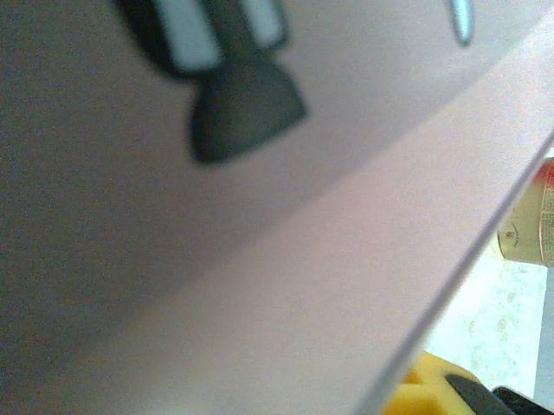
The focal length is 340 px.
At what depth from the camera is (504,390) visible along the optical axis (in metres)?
0.14

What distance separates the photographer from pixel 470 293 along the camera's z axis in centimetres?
26.3

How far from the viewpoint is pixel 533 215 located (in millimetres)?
273

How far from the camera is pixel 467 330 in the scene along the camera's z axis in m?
0.26

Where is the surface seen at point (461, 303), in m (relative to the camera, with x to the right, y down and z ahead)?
(0.142, 0.070, 0.252)

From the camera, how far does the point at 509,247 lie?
29.7 centimetres

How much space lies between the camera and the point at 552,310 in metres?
0.48

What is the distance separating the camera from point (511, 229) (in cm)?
28.7

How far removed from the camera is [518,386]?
37.6 centimetres

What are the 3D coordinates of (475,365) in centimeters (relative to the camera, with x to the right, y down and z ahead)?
(17.0, 12.9, 28.0)

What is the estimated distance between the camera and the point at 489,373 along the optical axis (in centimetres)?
30.6

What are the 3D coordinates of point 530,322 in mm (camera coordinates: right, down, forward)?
(301, 131, 391)

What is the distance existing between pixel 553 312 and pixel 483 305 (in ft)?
0.99
